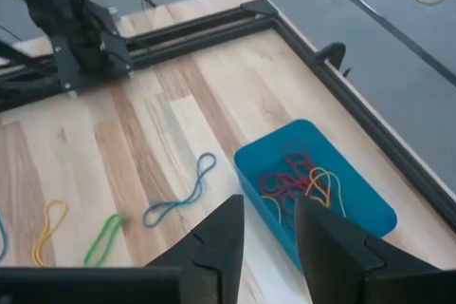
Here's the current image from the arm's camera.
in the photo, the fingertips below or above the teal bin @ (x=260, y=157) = below
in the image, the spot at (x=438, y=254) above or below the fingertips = below
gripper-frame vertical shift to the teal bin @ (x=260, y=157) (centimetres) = 10.4 down
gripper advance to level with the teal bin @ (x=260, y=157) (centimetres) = 31.5
